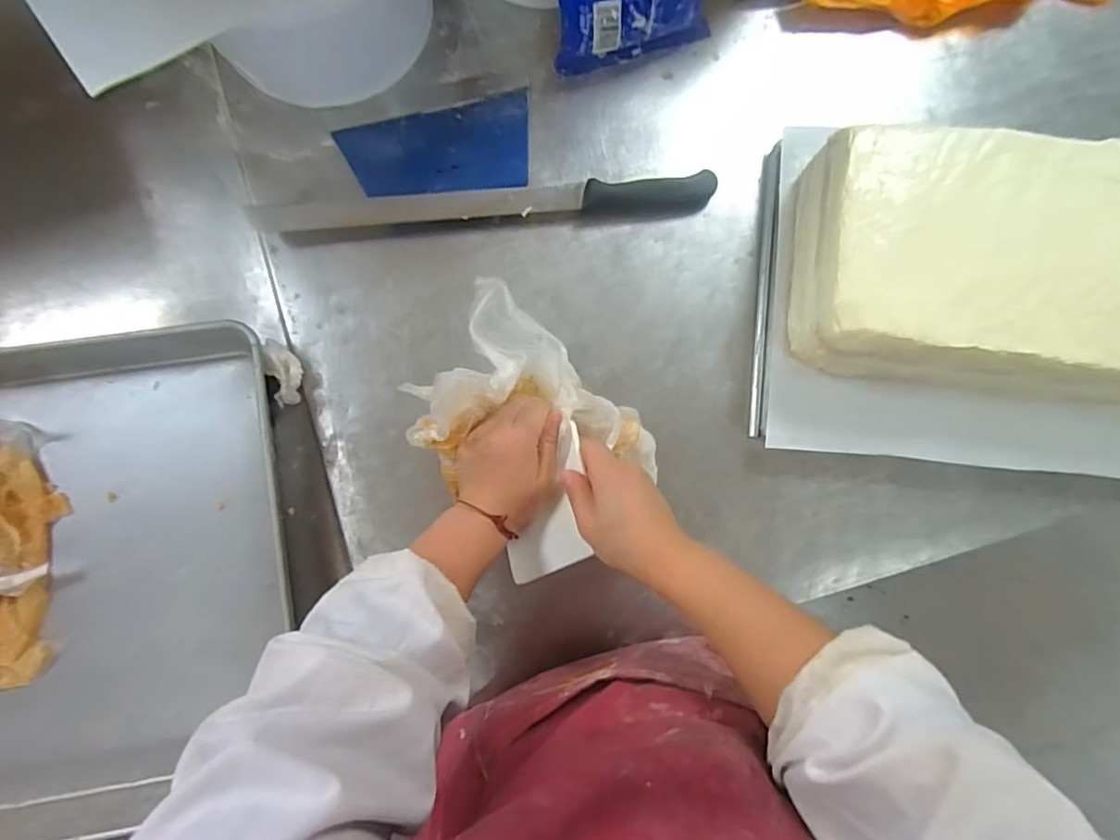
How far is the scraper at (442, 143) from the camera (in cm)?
50.9
